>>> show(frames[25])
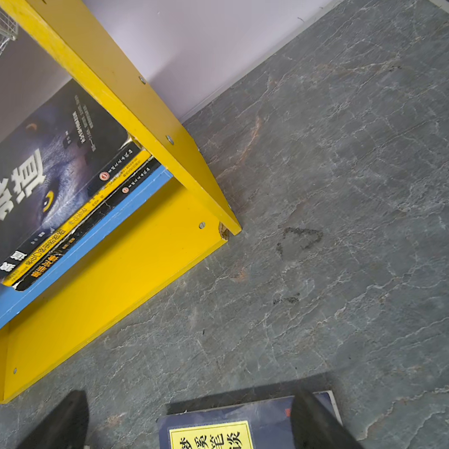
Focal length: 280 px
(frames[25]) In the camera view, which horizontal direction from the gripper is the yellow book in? Left
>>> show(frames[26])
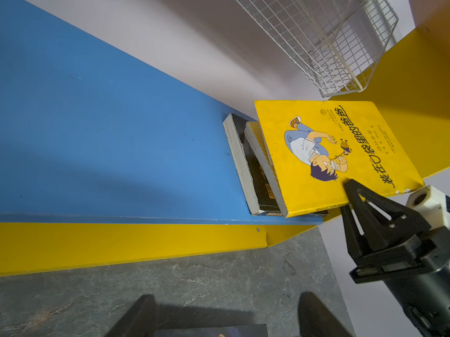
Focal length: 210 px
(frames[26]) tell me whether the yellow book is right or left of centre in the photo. Right
